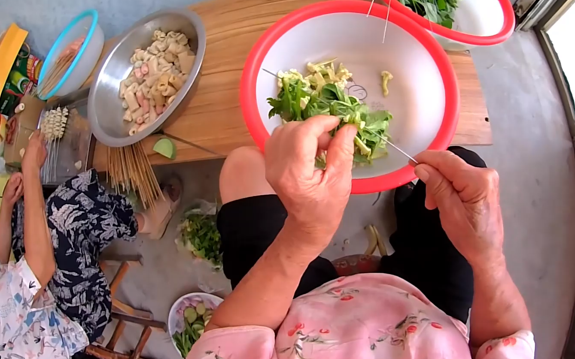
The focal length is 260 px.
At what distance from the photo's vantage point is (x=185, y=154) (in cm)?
57.1

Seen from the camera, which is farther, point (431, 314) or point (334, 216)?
point (431, 314)

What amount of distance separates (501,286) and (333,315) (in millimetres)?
207

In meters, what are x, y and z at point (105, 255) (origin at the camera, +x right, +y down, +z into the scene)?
(-0.817, 0.330, 0.938)

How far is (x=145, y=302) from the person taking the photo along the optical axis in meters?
0.880

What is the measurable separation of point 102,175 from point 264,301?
63.1cm

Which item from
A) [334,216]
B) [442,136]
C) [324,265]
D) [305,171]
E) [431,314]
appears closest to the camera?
[305,171]

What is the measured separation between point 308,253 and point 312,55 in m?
0.419

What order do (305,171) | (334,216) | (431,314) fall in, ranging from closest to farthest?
(305,171)
(334,216)
(431,314)

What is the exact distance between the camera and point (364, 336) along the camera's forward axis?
247 mm

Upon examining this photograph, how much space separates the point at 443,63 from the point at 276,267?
0.425m

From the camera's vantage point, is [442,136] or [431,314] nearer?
[431,314]

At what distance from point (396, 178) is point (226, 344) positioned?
0.318 meters

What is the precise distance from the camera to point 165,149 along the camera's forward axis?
566mm

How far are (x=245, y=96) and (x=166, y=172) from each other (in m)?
0.576

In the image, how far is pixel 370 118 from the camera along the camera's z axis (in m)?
0.294

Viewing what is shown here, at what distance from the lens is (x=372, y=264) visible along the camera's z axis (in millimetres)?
471

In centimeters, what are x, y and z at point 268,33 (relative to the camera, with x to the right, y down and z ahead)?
(-3.7, -27.0, 43.3)

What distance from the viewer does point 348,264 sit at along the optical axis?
0.488 meters

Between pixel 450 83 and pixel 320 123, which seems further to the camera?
pixel 450 83

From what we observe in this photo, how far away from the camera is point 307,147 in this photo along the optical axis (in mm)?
208

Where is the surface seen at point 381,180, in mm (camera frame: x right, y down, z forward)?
(137, 1, 368)

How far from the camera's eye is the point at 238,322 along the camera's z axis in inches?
10.65
